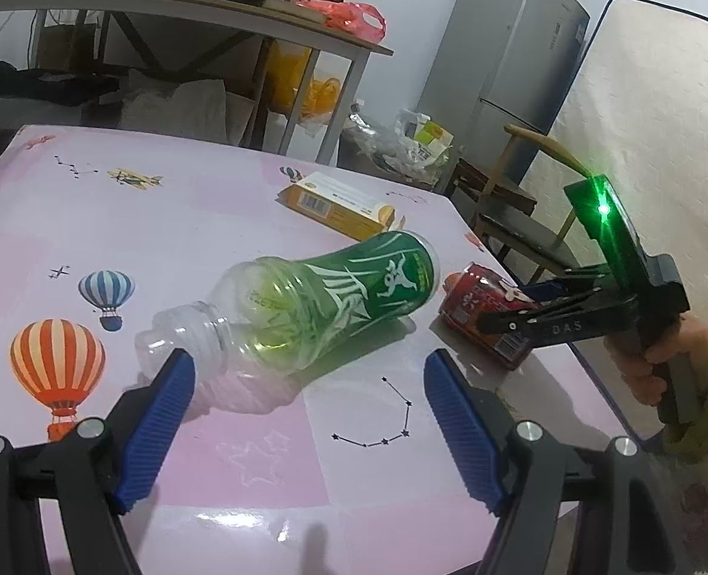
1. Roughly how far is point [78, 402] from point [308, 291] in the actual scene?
approximately 14.2 cm
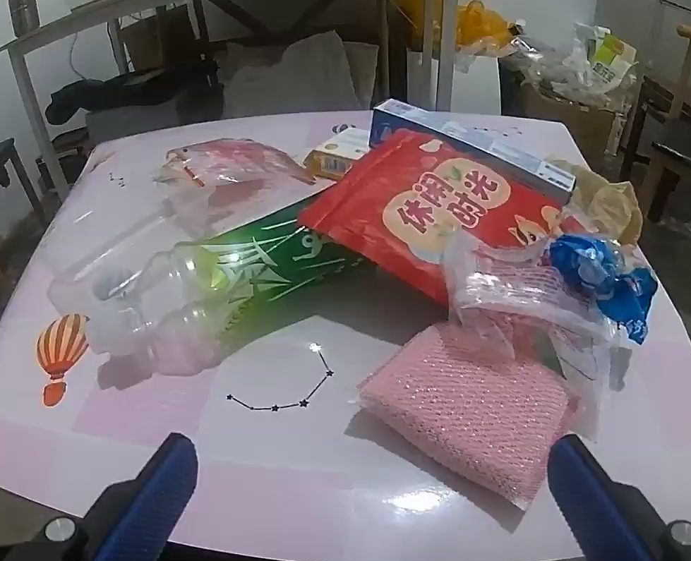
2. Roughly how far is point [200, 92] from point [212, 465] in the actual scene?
approximately 122.9 cm
